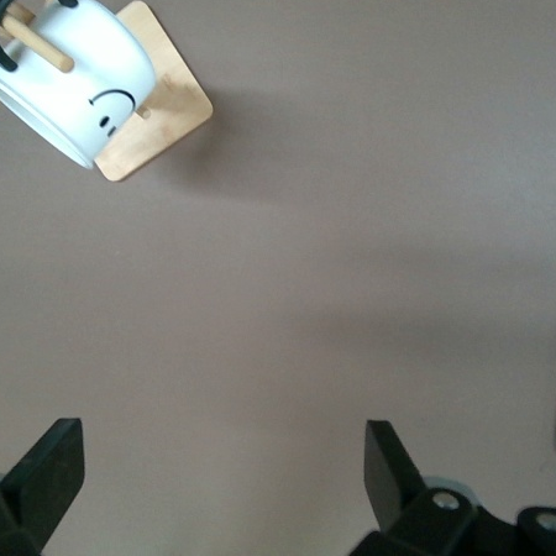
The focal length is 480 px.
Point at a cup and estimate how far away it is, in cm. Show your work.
Location: (75, 108)
Edges: (14, 113), (100, 3)
Apparent span = sqrt((100 - 14)^2 + (113 - 3)^2) = 140 px
Real span ≈ 9.8 cm
Distance from the camera = focal length * real span / apparent span = 480 * 9.8 / 140 = 33.6 cm
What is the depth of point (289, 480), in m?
0.650
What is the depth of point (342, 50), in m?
0.569
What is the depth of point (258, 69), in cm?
57.8
